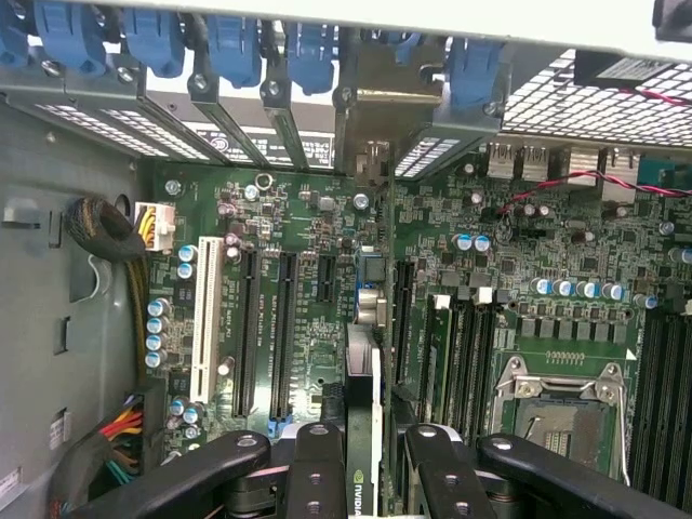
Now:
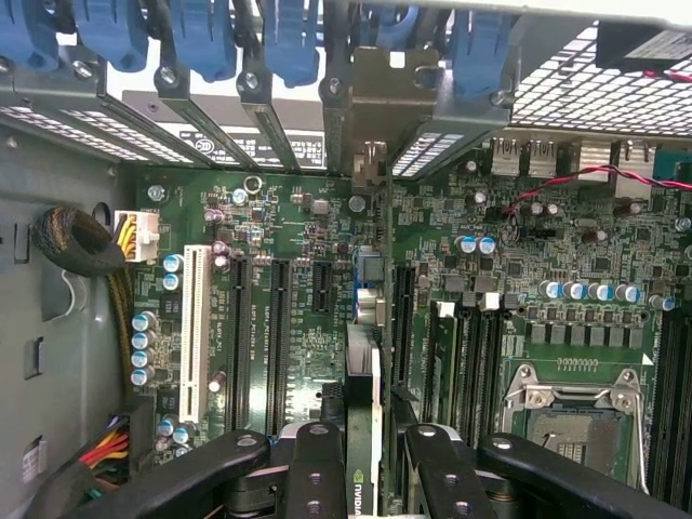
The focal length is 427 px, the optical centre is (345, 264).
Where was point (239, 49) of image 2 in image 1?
[264, 60]
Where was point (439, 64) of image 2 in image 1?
[438, 77]
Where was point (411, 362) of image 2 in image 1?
[408, 352]
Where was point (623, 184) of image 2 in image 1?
[609, 188]
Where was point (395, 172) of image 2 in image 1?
[397, 173]
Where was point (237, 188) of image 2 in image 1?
[249, 184]
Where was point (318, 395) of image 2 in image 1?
[320, 382]
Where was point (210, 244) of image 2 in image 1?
[222, 237]
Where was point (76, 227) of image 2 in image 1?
[102, 216]
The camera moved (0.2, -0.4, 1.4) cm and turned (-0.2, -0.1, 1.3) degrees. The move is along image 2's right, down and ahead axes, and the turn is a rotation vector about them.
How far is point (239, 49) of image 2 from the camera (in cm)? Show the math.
Same point in image 1: (264, 60)
Lens distortion: small
With the camera's turn undone = (264, 60) rotated by (0.2, 0.1, -1.3) degrees = (260, 60)
Disparity in x = 260 − 239 = 21 px
Pixels from centre = 260 − 345 = -85 px
Depth = (focal length × move right − pixels from centre × move ahead) / disparity = (427 × 0.2 − (-85) × 1.4) / 21 = (85.4 − (-119)) / 21 = 204.4 / 21 = 9.7 cm
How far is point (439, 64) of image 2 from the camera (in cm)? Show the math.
Same point in image 1: (438, 77)
Lens distortion: small
With the camera's turn undone = (438, 77) rotated by (0.2, 0.1, -1.3) degrees = (435, 73)
Disparity in y = 73 − 64 = 9 px, too small to triangulate
Depth ≈ 10.1 cm
